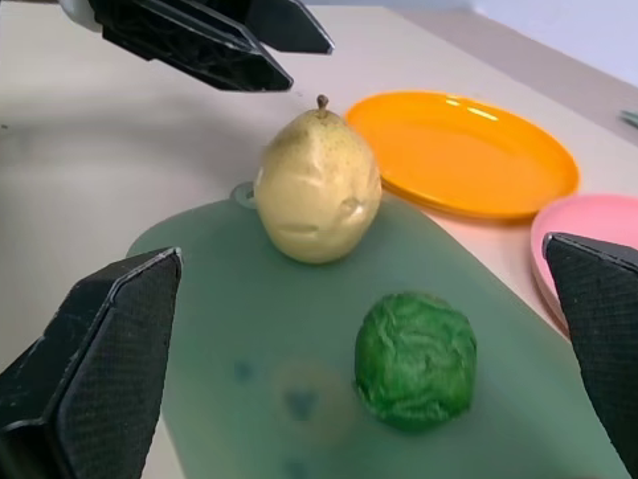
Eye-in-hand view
The spot at pixel x=330, y=138 — depth? (Unit: centimeters) No need to be exact.
27 centimeters
From this vantage point, how far off is the spot at pixel x=269, y=344? (Unit: centimeters) No need to be exact.
26 centimeters
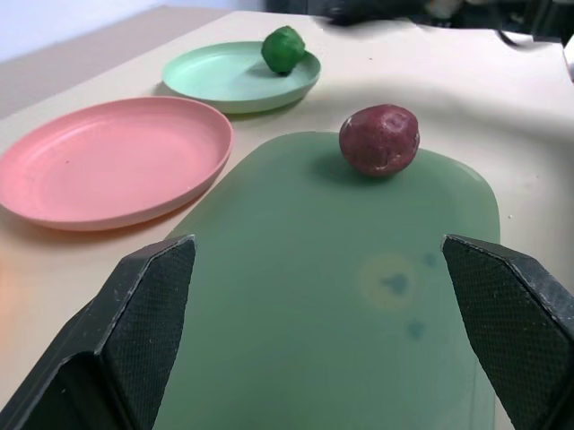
The spot at pixel x=286, y=63 — depth? (Unit: centimeters) No need to be exact.
45 centimeters
From this vantage point, how far off is the spot at pixel x=376, y=159? (Unit: centimeters) No need to be exact.
27 centimeters
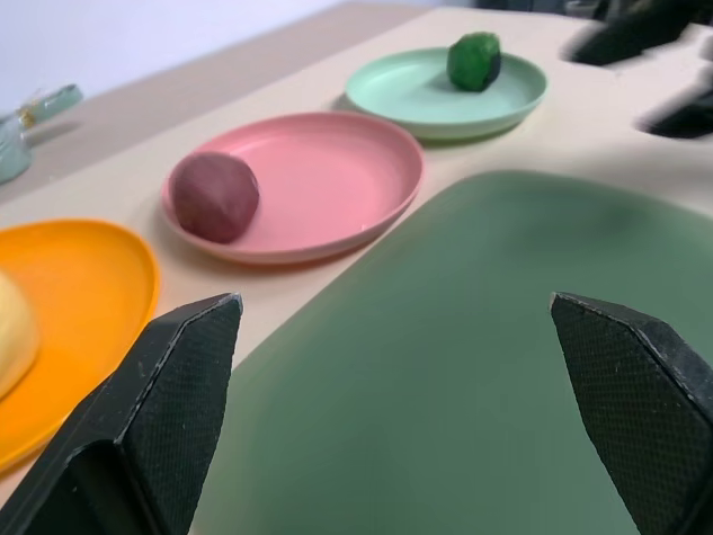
The spot at pixel x=338, y=113 — depth? (Unit: centimeters) No need to be exact.
40 centimeters
From this vantage point, how far off is the spot at pixel x=101, y=347? (Unit: centimeters) No need to be exact.
24 centimeters
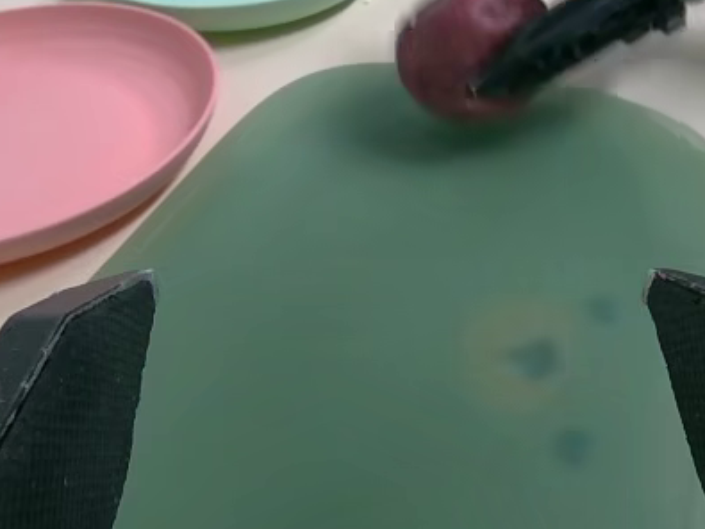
The spot at pixel x=50, y=159 — depth? (Unit: centimeters) No need to be exact.
31 centimeters
From this vantage point, how far off is the spot at pixel x=504, y=152? (Unit: centimeters) No need to be exact.
30 centimeters
